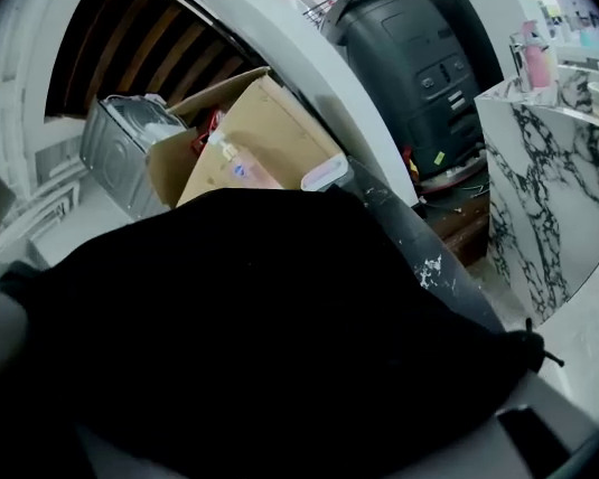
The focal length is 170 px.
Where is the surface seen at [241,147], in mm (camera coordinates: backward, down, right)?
(-352, -216, -136)

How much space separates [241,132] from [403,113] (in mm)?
717

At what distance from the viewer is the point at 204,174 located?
41.6 centimetres

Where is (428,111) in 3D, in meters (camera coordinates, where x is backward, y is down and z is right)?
(-0.519, -0.548, 0.568)

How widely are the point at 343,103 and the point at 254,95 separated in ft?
1.16

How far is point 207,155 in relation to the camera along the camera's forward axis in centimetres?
37.6

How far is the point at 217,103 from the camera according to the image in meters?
0.47

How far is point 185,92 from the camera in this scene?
1.16 meters

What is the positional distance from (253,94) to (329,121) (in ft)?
3.07

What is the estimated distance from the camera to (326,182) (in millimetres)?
376

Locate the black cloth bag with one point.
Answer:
[271, 328]

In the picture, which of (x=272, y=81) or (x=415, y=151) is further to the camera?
(x=415, y=151)

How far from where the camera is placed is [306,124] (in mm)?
365

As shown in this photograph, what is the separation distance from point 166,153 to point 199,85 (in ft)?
5.32

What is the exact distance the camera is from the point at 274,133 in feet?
1.19

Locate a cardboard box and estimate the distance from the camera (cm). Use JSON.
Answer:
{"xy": [240, 137], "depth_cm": 35.1}

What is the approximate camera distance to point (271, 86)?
0.971 ft

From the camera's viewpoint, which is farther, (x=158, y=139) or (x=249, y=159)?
(x=158, y=139)

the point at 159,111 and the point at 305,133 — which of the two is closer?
the point at 305,133
